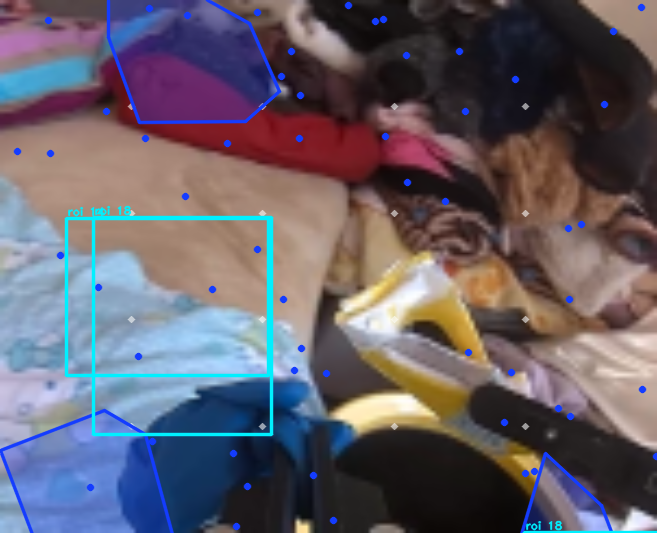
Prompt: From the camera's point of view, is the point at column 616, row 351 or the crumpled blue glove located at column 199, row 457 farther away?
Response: point at column 616, row 351

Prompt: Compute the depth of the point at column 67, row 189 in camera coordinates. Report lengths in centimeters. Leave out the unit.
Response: 50.9

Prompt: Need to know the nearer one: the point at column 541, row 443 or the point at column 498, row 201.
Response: point at column 541, row 443

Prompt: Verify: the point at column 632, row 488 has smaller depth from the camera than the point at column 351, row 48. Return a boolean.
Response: True

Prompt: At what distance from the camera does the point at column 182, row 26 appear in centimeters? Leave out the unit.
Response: 78.3

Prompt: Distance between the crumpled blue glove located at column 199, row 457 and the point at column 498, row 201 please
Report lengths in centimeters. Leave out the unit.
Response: 89.2

